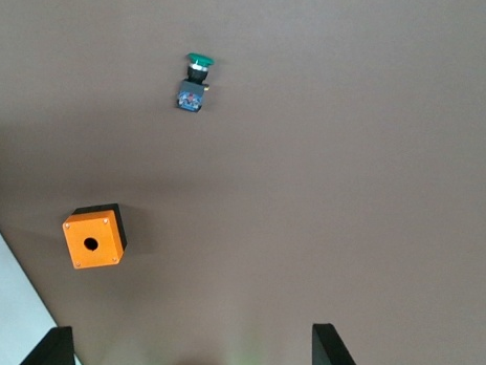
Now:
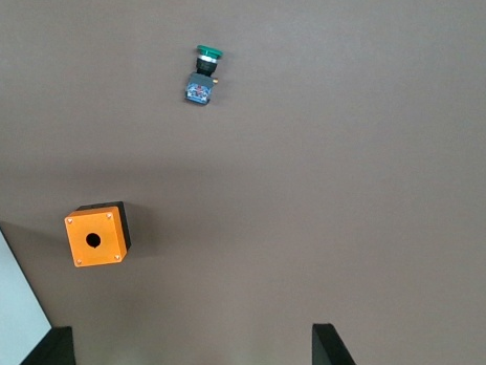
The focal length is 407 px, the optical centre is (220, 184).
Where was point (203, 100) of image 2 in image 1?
[195, 107]
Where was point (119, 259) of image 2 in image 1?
[117, 261]
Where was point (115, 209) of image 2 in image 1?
[111, 213]
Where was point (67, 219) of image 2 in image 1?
[65, 225]
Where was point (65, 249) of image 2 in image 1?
[64, 249]
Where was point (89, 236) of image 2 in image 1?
[87, 240]
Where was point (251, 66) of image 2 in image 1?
[242, 72]
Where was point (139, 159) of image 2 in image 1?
[133, 164]
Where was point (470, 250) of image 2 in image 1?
[450, 244]
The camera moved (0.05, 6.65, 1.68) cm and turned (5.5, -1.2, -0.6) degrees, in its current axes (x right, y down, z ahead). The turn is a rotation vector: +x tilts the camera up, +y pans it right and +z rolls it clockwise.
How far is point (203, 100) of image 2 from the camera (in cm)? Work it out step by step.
In image 1: (195, 107)
Lens distortion: small
With the camera's turn undone = (195, 107) rotated by (-5.5, 1.2, 0.6) degrees = (204, 147)
Disparity in y = 147 - 100 = 47 px
Pixels from centre = 147 - 184 = -37 px
Depth = (focal length * move down - pixels from centre * move ahead) / disparity = (407 * 6.65 - (-37) * 1.68) / 47 = (2706.55 - (-62.16)) / 47 = 2768.71 / 47 = 58.9 cm
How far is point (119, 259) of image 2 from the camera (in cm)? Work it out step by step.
In image 1: (117, 261)
Lens distortion: small
With the camera's turn undone = (117, 261) rotated by (-5.5, 1.2, 0.6) degrees = (123, 301)
Disparity in y = 301 - 259 = 42 px
Pixels from centre = 301 - 184 = 117 px
Depth = (focal length * move down - pixels from centre * move ahead) / disparity = (407 * 6.65 - 117 * 1.68) / 42 = (2706.55 - 196.56) / 42 = 2509.99 / 42 = 59.8 cm
